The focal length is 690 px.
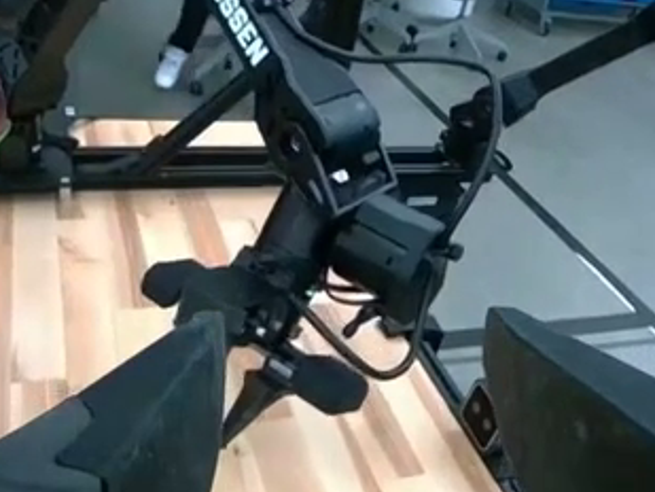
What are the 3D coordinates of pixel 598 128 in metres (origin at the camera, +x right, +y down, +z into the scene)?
(1.489, -0.651, 3.810)

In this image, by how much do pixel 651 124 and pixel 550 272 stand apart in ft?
6.65

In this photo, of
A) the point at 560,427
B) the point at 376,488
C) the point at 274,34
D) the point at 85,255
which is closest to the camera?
the point at 560,427

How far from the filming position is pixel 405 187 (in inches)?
37.64

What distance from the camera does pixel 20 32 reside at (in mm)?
638

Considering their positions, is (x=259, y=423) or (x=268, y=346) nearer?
(x=268, y=346)

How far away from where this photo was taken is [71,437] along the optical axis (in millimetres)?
65

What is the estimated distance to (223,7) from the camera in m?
0.47

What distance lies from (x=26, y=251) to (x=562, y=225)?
247.8cm

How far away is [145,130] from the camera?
3.005 ft

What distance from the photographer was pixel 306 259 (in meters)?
0.48

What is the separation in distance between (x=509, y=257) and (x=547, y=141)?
123.0 cm

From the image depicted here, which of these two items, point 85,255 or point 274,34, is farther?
point 85,255

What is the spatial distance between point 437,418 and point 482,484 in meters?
0.07

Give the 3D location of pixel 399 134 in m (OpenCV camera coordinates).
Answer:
(0.331, -0.519, 3.190)

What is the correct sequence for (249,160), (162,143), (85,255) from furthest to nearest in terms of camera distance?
(249,160) → (162,143) → (85,255)

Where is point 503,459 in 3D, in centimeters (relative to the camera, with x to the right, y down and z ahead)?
(14.1, 17.2, 56.6)

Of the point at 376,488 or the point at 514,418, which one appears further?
the point at 376,488

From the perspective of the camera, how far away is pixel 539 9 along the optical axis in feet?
16.10

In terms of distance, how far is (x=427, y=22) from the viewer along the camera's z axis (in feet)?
13.88

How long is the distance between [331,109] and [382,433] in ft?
0.93

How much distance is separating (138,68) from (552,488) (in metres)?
3.21

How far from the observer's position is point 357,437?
0.57 m
